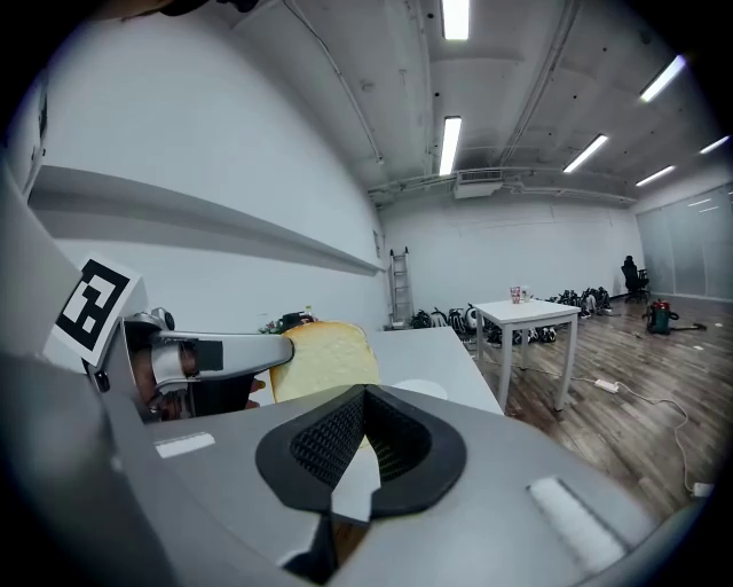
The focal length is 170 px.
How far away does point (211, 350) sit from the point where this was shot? 0.085 metres
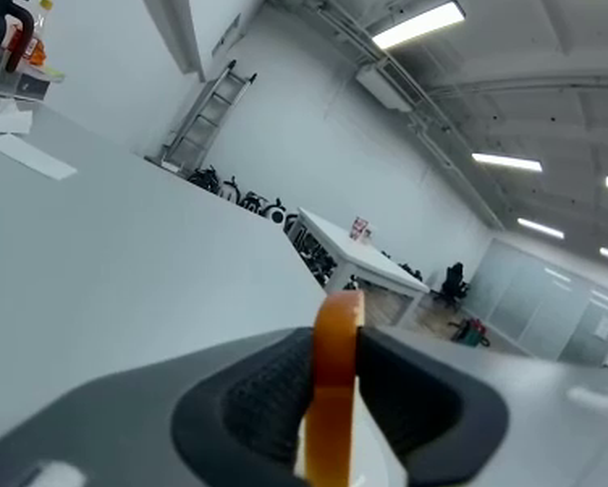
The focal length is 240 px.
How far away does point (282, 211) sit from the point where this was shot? 3.171 metres
